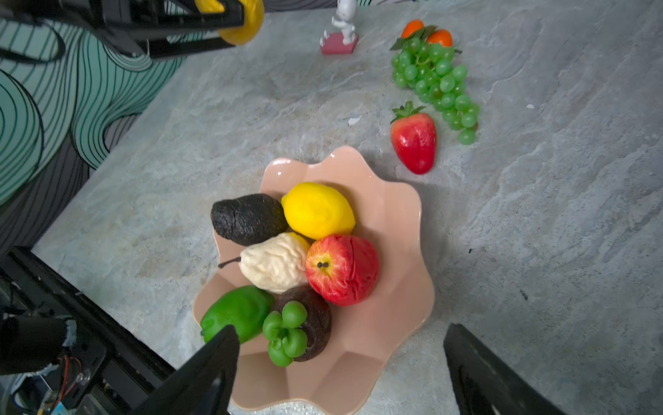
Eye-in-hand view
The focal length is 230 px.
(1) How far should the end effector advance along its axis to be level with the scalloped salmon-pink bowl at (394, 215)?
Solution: 16 cm
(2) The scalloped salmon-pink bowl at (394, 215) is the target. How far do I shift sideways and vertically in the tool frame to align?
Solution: right 6 cm; down 4 cm
